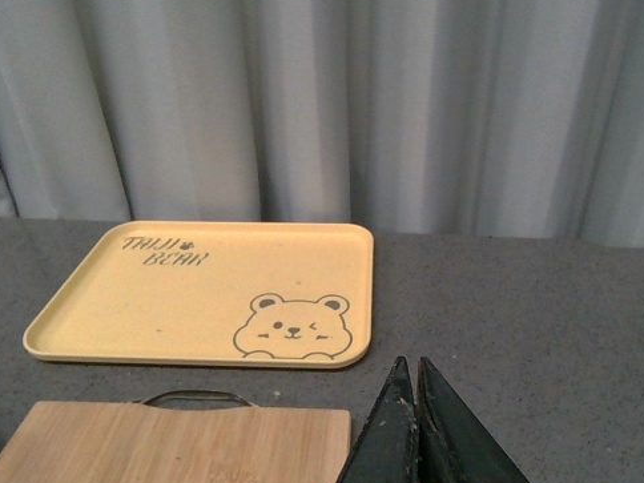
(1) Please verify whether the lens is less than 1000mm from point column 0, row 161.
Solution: yes
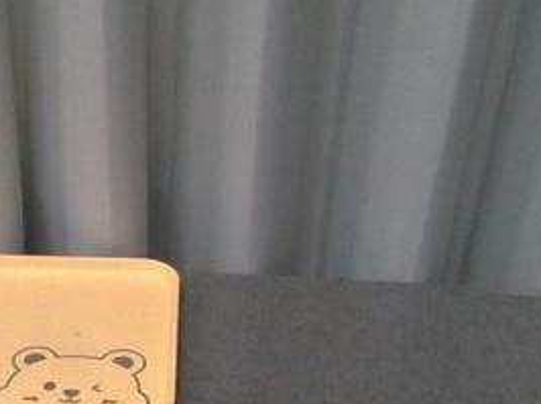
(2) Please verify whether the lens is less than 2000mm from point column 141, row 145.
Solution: yes
